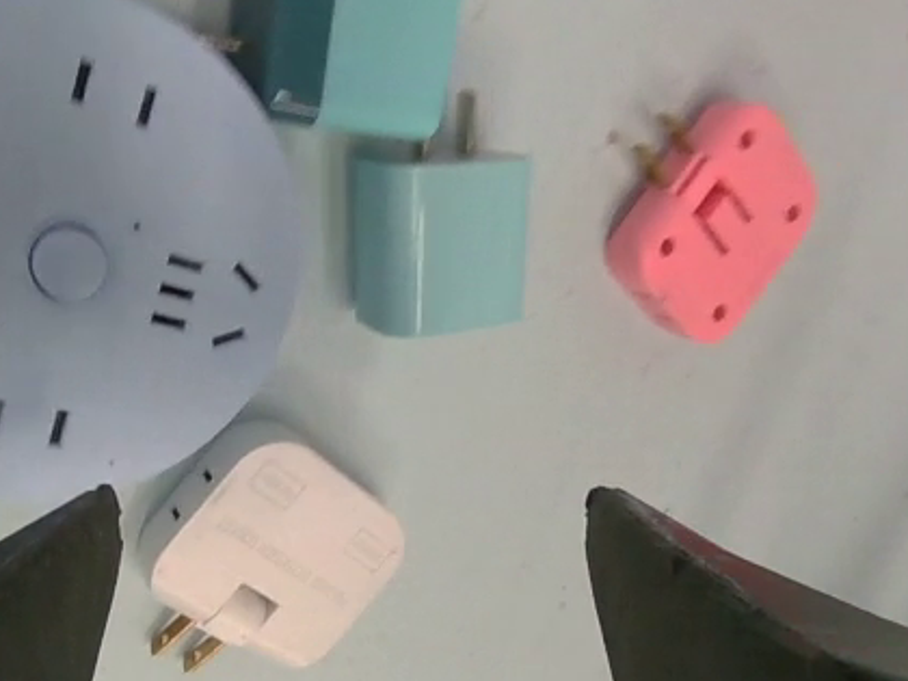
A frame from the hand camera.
If the wrist turned the camera toward the white plug at (269, 550), would it be turning left or right?
Options: left | right
left

Which side of the white plug at (269, 550) would I tap, left or right as seen in the image, to move it farther from the pink plug at (725, 210)?
Options: right | left
right

To protect a centred gripper from the pink plug at (725, 210), on which side should a bumper pad go, left or right?
Options: right | left
right

